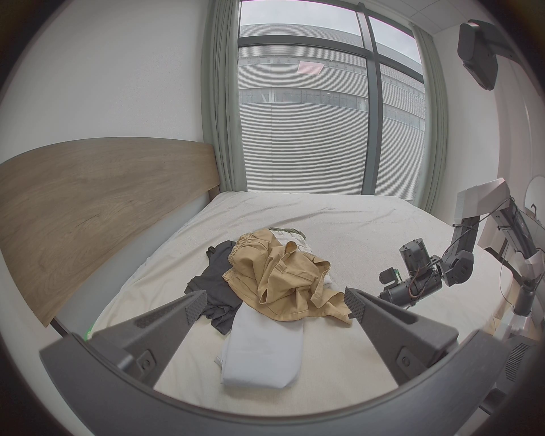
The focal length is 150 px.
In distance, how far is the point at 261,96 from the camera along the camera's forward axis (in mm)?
1212

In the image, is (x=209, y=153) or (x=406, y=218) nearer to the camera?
(x=406, y=218)

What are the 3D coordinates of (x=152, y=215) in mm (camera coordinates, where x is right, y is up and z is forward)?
(-542, 11, 549)

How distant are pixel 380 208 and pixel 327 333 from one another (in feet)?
3.576

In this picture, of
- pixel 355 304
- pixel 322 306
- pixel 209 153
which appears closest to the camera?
pixel 355 304

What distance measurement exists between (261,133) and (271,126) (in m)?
0.122

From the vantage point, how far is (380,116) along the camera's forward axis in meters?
1.090

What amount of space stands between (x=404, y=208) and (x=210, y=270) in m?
1.501

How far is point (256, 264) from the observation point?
34.7cm

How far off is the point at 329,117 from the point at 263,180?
3.196 ft

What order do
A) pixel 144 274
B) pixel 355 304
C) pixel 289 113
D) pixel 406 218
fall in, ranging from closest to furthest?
pixel 355 304 → pixel 144 274 → pixel 406 218 → pixel 289 113

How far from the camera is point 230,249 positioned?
520 millimetres

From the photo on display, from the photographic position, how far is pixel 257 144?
1.397 meters

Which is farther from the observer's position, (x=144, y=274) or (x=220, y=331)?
(x=144, y=274)

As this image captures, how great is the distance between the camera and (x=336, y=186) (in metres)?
1.545

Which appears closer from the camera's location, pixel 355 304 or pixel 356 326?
pixel 355 304

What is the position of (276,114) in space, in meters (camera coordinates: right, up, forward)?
(0.037, 1.034, 1.282)

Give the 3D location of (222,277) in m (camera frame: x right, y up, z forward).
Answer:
(-0.143, -0.169, 0.387)

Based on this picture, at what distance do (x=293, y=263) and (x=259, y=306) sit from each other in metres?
0.140

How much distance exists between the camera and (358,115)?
1237 mm

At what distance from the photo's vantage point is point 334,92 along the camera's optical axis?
45.58 inches

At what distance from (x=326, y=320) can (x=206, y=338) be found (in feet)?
0.932

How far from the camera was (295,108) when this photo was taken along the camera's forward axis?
49.34 inches
